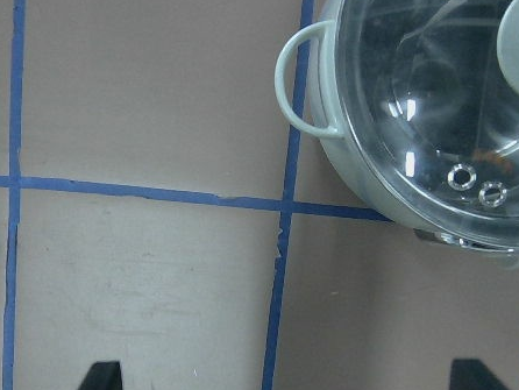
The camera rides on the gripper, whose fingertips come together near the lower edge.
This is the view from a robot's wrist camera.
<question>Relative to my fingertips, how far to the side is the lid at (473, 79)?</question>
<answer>Right by 151 millimeters</answer>
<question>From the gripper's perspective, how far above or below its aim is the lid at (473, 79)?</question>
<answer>Up by 107 millimeters</answer>
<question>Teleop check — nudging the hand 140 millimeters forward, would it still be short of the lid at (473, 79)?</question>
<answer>Yes</answer>
